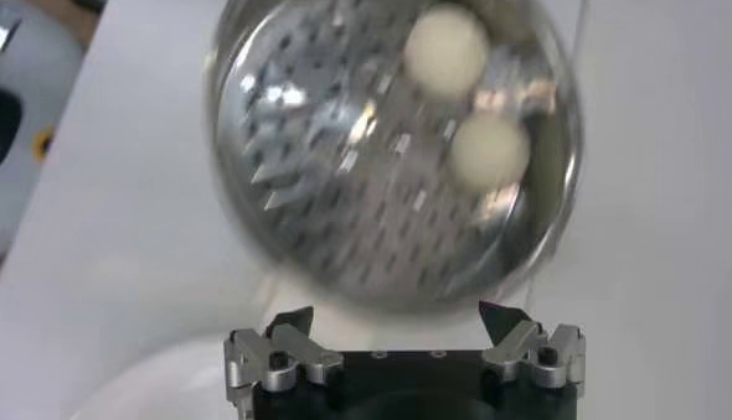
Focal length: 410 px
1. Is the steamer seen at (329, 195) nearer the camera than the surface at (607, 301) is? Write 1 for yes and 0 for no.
1
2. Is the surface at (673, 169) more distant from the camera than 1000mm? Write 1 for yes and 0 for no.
0
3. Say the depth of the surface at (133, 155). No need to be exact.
44cm.
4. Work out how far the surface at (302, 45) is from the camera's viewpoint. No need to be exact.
35cm.
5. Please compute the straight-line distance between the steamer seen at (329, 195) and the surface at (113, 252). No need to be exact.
25cm.
